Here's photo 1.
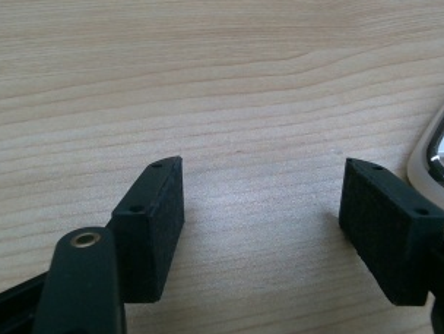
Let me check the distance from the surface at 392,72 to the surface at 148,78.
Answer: 4.4 inches.
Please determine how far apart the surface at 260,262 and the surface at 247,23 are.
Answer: 4.7 inches.
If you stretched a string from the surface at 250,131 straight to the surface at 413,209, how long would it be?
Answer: 2.8 inches.
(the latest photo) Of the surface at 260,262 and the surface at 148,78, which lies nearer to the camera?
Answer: The surface at 260,262.
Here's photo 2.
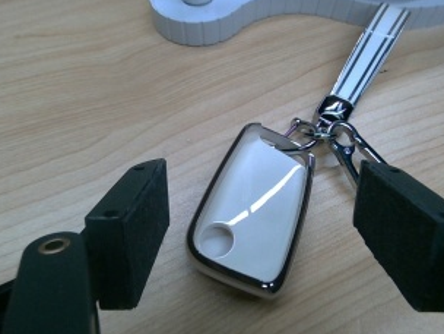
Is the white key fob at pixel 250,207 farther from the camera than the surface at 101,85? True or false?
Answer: False.
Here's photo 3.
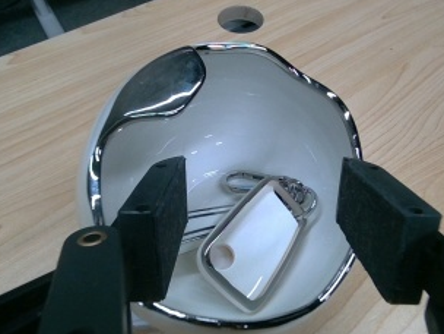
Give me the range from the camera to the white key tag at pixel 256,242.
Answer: 6.4 inches.
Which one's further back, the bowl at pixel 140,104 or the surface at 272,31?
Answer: The surface at 272,31.
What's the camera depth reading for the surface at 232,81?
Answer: 6.5 inches.
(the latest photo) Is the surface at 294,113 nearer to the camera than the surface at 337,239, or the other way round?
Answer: The surface at 337,239.
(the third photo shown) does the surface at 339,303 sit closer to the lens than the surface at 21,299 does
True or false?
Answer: False.
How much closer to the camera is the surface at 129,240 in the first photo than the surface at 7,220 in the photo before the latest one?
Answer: 2.7 inches.
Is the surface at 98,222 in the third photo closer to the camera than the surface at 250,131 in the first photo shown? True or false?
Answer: True.
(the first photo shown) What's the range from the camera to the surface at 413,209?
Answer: 2.6 inches.
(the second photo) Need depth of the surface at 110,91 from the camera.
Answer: 6.8 inches.
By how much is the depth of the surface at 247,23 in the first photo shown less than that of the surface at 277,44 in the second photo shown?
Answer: 1.1 inches.
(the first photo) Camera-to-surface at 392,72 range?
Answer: 5.5 inches.
